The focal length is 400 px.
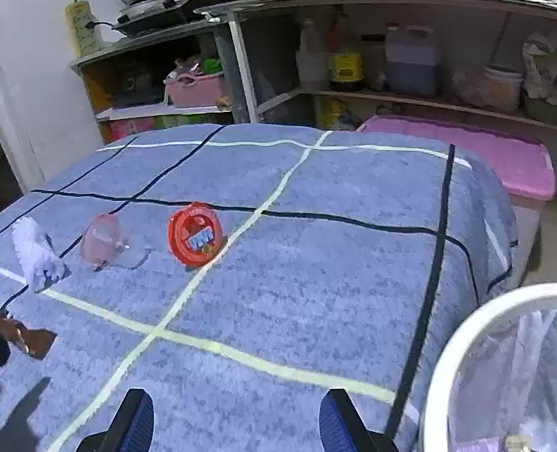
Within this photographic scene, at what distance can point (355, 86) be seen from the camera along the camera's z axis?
47.88 inches

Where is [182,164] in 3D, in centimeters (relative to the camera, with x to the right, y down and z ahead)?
(-12.0, -8.2, 50.3)

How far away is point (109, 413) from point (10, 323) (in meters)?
0.133

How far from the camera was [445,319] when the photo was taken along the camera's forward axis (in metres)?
0.230

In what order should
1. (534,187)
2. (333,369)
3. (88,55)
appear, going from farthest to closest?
(88,55) > (534,187) > (333,369)

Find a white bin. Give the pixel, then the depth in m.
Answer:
(432, 397), 0.179 m

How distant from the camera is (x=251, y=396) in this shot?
0.639 feet

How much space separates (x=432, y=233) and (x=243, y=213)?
0.166 m

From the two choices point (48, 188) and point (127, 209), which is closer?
point (127, 209)

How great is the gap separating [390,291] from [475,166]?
26.2 centimetres

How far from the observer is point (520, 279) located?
87.2 cm

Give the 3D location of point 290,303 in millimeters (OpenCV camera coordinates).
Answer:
(8, 49, 252)

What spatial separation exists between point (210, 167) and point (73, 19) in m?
1.261

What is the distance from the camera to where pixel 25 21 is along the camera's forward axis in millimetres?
1106

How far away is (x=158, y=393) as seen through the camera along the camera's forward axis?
0.202 m

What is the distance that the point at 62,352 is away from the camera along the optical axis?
24.0cm

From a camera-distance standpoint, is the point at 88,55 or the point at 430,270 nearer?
the point at 430,270

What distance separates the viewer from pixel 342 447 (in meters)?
0.090
